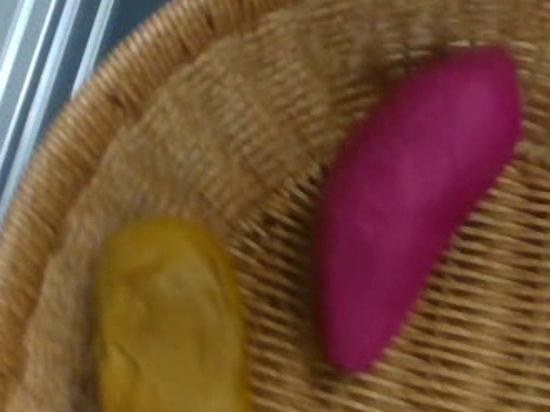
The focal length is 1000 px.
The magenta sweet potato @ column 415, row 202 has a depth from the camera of thirty-two centimetres.
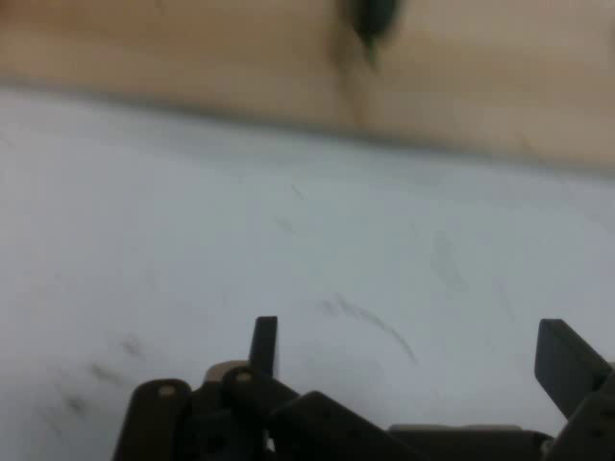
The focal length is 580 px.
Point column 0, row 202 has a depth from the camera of twenty-eight centimetres.
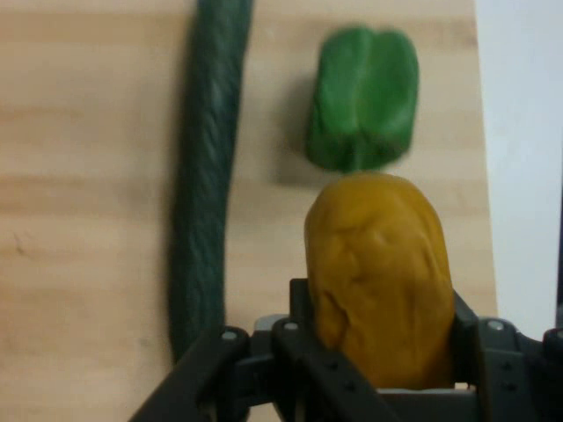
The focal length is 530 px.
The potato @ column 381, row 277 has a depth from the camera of fourteen centimetres.
